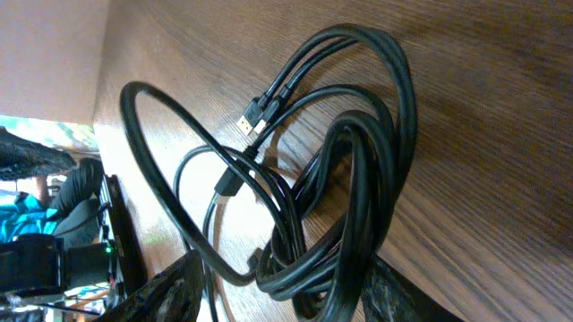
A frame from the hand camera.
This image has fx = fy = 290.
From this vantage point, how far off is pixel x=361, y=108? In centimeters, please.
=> 16.4 centimeters
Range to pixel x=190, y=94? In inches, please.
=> 13.3 inches
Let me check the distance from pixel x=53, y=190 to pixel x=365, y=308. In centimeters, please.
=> 206.1 centimeters
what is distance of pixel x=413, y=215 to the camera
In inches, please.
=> 5.5 inches
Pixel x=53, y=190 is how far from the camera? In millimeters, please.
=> 1646 millimeters
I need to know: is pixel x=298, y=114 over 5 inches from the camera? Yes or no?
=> Yes
